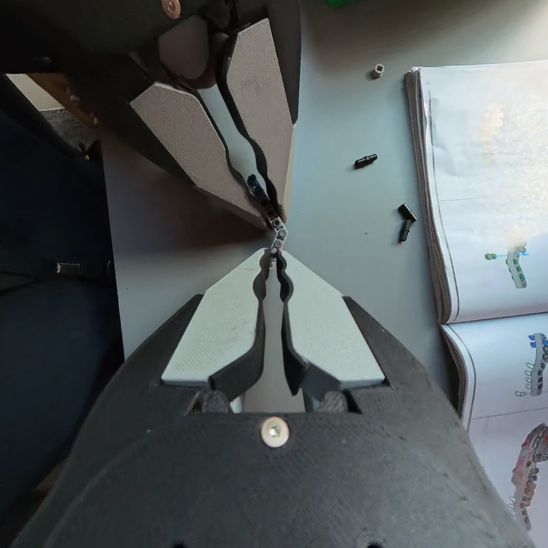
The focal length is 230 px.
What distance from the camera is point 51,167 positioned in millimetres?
188

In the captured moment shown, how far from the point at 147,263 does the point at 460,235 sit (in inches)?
9.11

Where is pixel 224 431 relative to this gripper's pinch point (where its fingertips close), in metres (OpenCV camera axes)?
(-0.010, 0.048, -0.103)

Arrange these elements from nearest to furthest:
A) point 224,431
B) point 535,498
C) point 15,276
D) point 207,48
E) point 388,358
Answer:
point 224,431 → point 388,358 → point 207,48 → point 15,276 → point 535,498

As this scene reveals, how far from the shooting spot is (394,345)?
0.246ft

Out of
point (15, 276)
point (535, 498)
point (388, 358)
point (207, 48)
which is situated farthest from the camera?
point (535, 498)

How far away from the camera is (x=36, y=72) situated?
0.262 m

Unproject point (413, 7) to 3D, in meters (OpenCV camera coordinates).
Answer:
(0.111, -0.210, 0.182)

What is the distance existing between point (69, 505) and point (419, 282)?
20.5cm

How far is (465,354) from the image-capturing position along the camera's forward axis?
15.8cm

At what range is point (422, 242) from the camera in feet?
0.585

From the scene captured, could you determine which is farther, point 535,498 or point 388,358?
point 535,498

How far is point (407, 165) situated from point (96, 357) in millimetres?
291

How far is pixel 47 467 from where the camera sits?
0.162 metres

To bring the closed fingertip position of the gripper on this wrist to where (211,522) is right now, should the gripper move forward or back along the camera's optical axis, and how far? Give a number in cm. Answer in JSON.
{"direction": "back", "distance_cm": 11.4}

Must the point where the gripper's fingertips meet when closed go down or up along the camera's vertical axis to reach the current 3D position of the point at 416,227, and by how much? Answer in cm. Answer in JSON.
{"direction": "up", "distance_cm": 2.2}

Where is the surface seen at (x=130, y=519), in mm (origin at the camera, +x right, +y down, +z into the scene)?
(-24, 41, 39)

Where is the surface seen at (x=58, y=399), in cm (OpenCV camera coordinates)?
(-15.1, 8.8, 16.1)

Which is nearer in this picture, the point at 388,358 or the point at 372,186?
the point at 388,358

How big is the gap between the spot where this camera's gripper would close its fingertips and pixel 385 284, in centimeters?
9.2

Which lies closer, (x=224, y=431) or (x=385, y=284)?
(x=224, y=431)

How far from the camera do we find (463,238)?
0.168m

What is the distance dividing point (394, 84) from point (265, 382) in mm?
251

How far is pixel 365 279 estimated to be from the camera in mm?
176

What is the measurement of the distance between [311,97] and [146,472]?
22.6 centimetres

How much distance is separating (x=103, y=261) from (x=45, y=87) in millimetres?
954

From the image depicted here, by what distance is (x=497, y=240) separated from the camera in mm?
169
